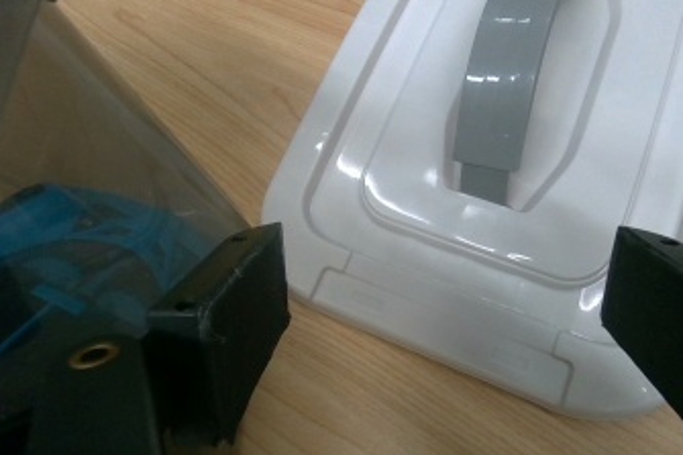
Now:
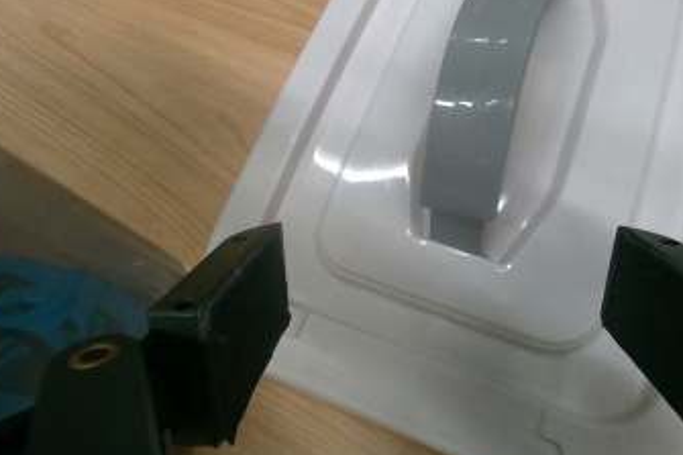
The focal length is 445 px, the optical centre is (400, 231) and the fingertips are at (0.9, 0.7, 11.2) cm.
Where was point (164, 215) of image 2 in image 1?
[223, 173]
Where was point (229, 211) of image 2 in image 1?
[281, 171]
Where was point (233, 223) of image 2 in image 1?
[285, 181]
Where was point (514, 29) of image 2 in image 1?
[537, 10]
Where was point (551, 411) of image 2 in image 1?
[564, 335]
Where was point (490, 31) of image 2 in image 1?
[515, 13]
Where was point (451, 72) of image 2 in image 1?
[481, 49]
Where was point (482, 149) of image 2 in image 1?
[506, 117]
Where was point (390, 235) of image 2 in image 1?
[424, 188]
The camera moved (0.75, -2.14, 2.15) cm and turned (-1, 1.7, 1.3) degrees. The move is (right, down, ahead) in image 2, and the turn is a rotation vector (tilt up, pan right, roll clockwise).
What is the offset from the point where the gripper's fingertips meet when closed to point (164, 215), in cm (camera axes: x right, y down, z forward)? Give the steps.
In image 1: (223, 173)
Lens distortion: small
With the camera's turn undone = (223, 173) rotated by (1, -1.7, -1.3) degrees = (206, 169)
Disparity in y = 169 - 215 = -46 px
Pixels from centre = 169 - 231 = -62 px
Depth = (focal length * move down - pixels from centre * move ahead) / disparity = (445 * (-2.14) - (-62) * 2.15) / (-46) = (-952.3 - (-133.3)) / (-46) = -819 / (-46) = 17.8 cm
Right of the camera = (x - centre x) * depth / focal length = (164 - 400) * 17.8 / 445 = -9.4 cm
Down from the camera = (y - centre y) * depth / focal length = (215 - 231) * 17.8 / 445 = -0.6 cm
Offset = (right, down, depth) - fingertips = (-9.4, -0.6, 17.8) - (0.9, 0.7, 11.2) = (-10.3, -1.3, 6.6) cm
Would the fingertips close on that exact spot? no
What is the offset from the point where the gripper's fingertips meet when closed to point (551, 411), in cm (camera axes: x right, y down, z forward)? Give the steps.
In image 1: (564, 335)
Lens distortion: small
With the camera's turn undone = (564, 335) rotated by (1, -1.7, -1.3) degrees = (551, 322)
Disparity in y = 322 - 411 = -89 px
Pixels from centre = 322 - 231 = 91 px
Depth = (focal length * move down - pixels from centre * move ahead) / disparity = (445 * (-2.14) - 91 * 2.15) / (-89) = (-952.3 - 195.65) / (-89) = -1147.95 / (-89) = 12.9 cm
Right of the camera = (x - centre x) * depth / focal length = (551 - 400) * 12.9 / 445 = 4.4 cm
Down from the camera = (y - centre y) * depth / focal length = (411 - 231) * 12.9 / 445 = 5.2 cm
Offset = (right, down, depth) - fingertips = (4.4, 5.2, 12.9) - (0.9, 0.7, 11.2) = (3.5, 4.5, 1.7) cm
Would the fingertips close on that exact spot? no
